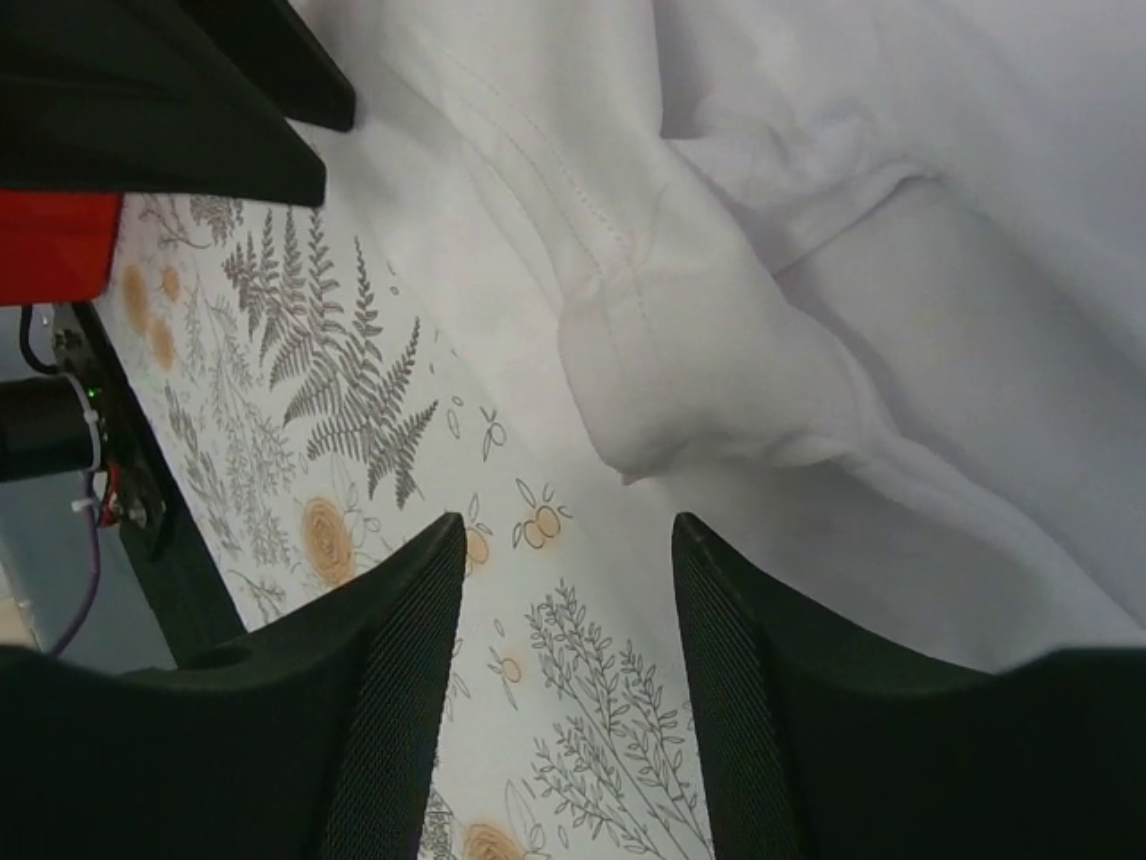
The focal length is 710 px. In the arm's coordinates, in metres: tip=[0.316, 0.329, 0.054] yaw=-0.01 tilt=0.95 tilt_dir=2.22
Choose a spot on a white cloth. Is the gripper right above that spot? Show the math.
White cloth: pixel (667, 153)
Spot straight below the gripper: (671, 492)
Error right in the image ≈ 0.021 m
Error up in the image ≈ 0.073 m
Image right, in the arm's axes = (cos(yaw), sin(yaw)) = (cos(-0.01), sin(-0.01)) = (1.000, -0.010)
Image up, in the arm's axes = (-sin(yaw), cos(yaw)) = (0.010, 1.000)
Move = error right · image right + error up · image up = 0.021 · (1.000, -0.010) + 0.073 · (0.010, 1.000) = (0.022, 0.073) m
Goal = tip + move = (0.316, 0.329) + (0.022, 0.073) = (0.338, 0.402) m
Length of the move = √(0.022² + 0.073²) = 0.076 m
Lined up (within 0.02 m)? 0.076 ≥ 0.02, so no
